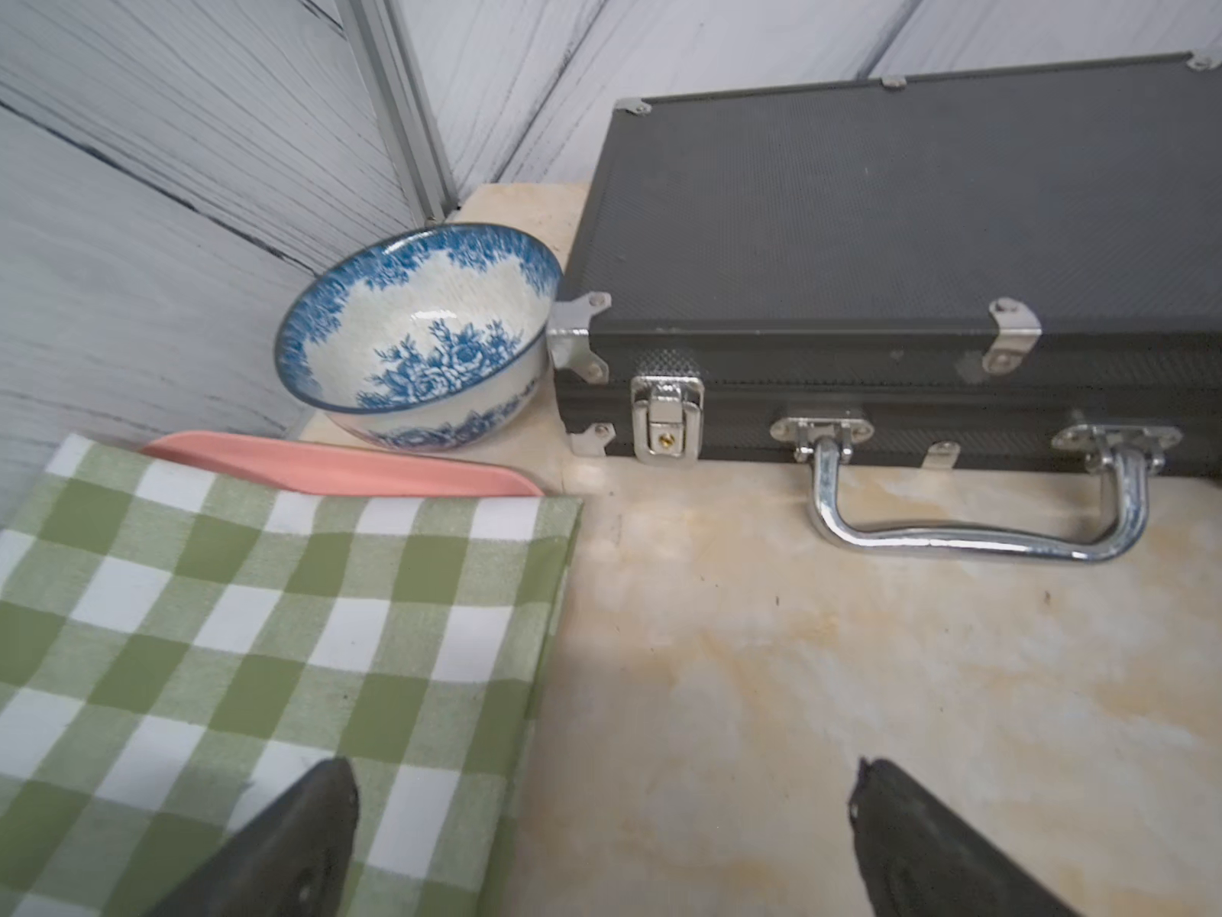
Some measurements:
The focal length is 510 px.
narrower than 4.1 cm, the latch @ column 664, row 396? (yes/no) yes
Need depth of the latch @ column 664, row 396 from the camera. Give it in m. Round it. Looks like 0.17 m.
